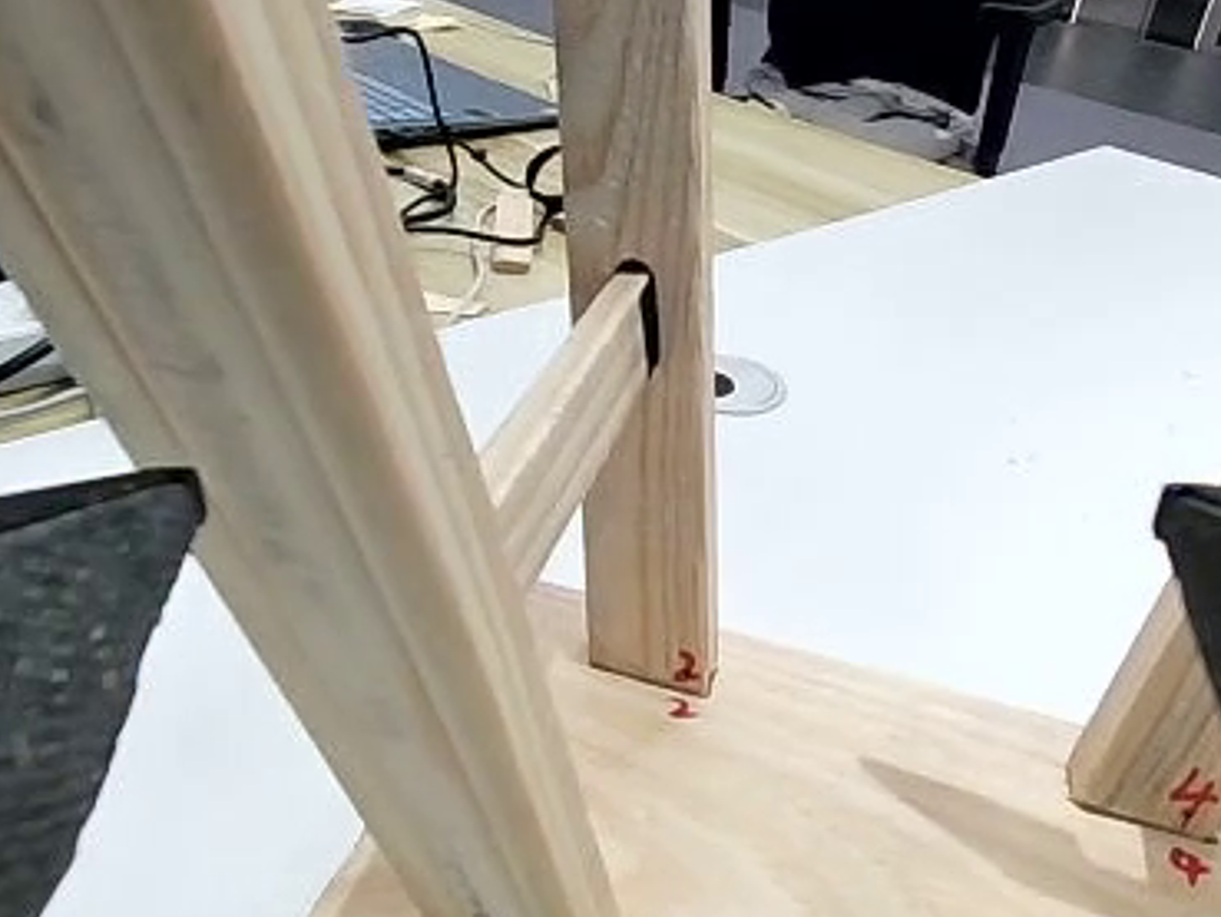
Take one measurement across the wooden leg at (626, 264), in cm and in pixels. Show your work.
Physical size ~ 3.2 cm
Edge pixels: (570, 267), (709, 261)
Size in the image = sqrt((709 - 570)**2 + (267 - 261)**2) = 139 px
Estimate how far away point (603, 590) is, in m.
0.263
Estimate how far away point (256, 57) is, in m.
0.081
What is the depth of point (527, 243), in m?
0.628
